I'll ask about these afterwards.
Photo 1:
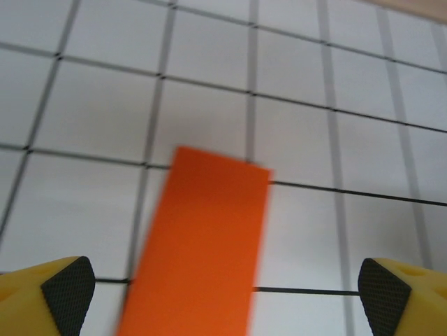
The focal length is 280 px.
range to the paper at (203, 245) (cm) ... 24.1
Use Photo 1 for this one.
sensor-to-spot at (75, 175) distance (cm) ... 23.8
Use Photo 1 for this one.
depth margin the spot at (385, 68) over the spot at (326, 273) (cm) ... 11.1
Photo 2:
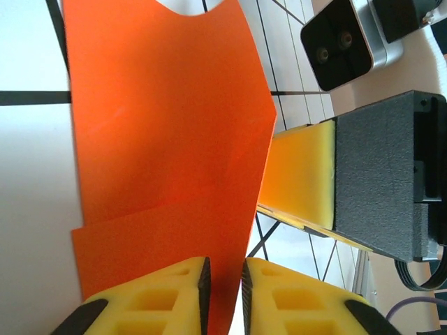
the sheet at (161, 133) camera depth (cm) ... 12.0
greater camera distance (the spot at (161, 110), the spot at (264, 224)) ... spot at (264, 224)
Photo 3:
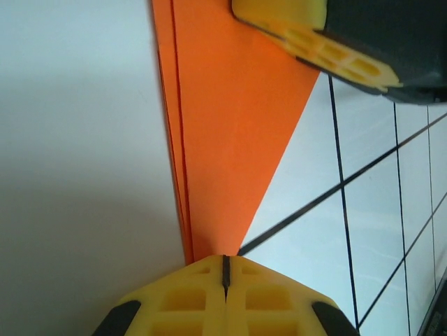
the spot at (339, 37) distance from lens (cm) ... 7.6
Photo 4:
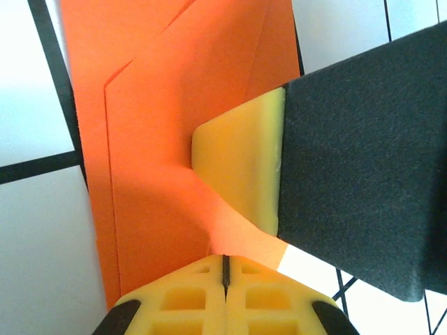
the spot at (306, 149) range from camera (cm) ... 6.0
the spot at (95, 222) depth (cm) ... 7.6
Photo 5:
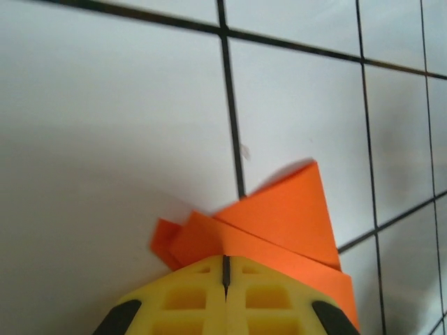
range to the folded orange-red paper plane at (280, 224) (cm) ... 11.2
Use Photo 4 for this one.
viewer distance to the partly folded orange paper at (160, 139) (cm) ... 8.8
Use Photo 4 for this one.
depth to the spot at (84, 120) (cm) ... 7.5
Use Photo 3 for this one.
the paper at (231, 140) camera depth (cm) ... 10.4
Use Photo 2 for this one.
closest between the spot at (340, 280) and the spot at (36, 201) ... spot at (36, 201)
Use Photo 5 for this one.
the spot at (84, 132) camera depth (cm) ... 7.2
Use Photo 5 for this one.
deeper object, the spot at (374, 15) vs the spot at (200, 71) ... spot at (374, 15)
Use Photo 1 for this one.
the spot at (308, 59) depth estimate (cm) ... 34.3
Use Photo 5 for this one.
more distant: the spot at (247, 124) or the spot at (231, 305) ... spot at (247, 124)
